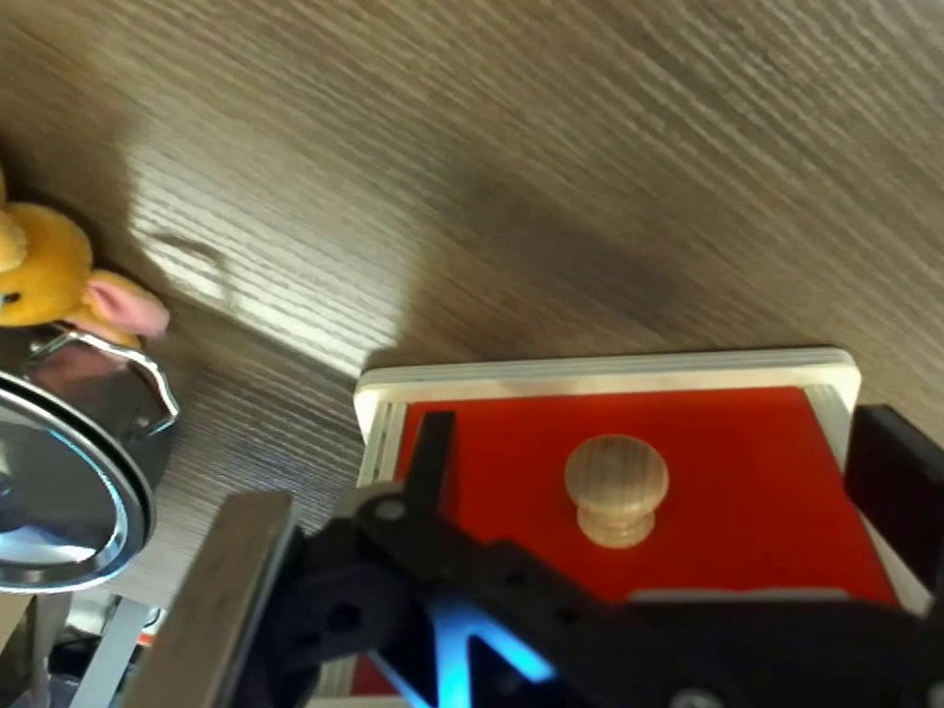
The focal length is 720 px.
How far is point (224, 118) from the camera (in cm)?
17.6
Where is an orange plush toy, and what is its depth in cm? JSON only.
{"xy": [44, 262], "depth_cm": 17.5}
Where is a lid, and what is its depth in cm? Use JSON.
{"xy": [13, 472], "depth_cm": 20.8}
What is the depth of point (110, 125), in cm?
17.8
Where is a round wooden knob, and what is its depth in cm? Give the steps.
Location: (617, 483)
Opposite edges: (616, 435), (616, 549)
Apparent size = 549 − 435 = 114 px
True size ≈ 2.7 cm
Distance from the camera = focal length × true size / apparent size = 720 × 2.7 / 114 = 17.1 cm
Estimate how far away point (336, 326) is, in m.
0.217
